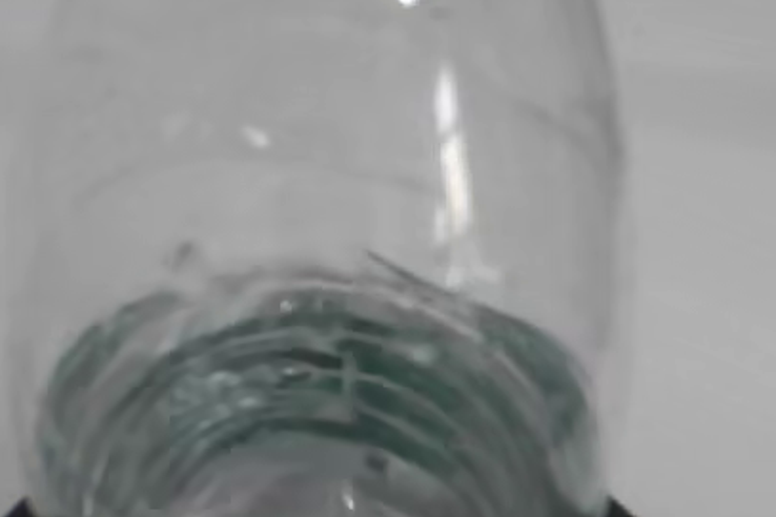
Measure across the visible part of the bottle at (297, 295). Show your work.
Physical size ≈ 17.1 cm
Endpoints: (14, 295), (616, 295)
Size in the image = 616 − 14 = 602 px
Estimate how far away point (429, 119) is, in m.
0.342
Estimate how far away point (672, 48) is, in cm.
39.1
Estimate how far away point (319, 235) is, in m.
0.284
